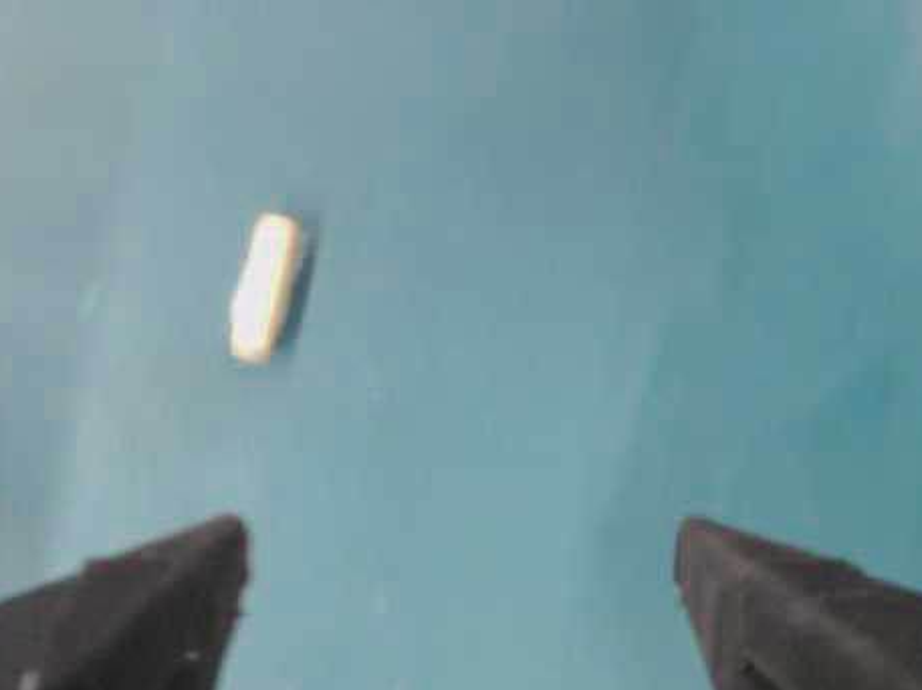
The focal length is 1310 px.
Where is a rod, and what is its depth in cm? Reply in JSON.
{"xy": [267, 289], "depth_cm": 25.1}
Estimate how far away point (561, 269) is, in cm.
26.3
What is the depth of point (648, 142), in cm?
26.4
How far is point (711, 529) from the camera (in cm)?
14.1
